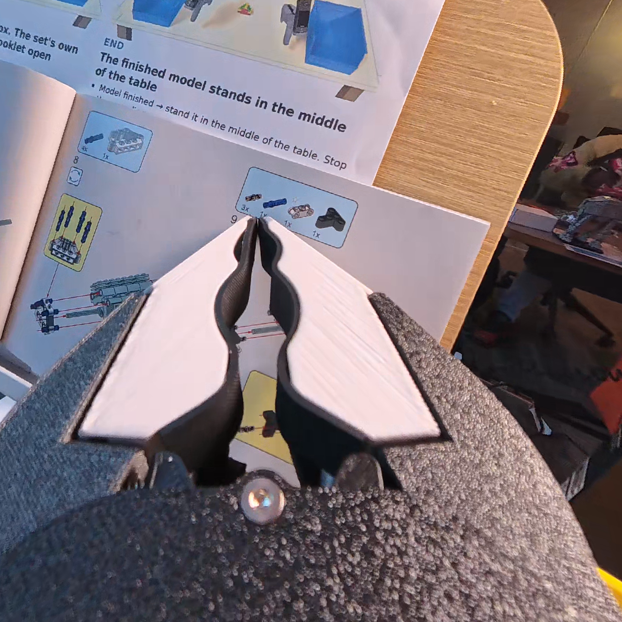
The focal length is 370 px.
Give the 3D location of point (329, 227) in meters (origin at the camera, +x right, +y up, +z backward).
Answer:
(0.006, 0.034, -0.143)

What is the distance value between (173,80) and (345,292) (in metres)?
0.124

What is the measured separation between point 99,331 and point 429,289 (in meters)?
0.113

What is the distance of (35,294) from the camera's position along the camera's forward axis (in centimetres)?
15.7

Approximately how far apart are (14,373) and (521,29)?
9.70 inches

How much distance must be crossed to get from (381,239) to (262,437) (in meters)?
0.093

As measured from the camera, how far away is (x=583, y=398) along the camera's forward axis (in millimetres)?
1897

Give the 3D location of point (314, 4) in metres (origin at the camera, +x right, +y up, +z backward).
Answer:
(0.001, 0.123, -0.134)

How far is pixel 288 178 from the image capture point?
14.1cm

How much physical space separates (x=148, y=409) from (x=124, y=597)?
2.8 cm

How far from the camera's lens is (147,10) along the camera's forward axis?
0.461 feet

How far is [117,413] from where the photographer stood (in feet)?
0.218

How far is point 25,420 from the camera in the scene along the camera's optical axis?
0.063 metres

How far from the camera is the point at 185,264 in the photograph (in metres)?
0.103

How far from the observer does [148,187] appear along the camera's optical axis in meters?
0.145

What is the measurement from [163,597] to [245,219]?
103mm

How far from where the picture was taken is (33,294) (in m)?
0.158

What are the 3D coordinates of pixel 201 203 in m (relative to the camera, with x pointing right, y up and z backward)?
(-0.046, 0.045, -0.144)
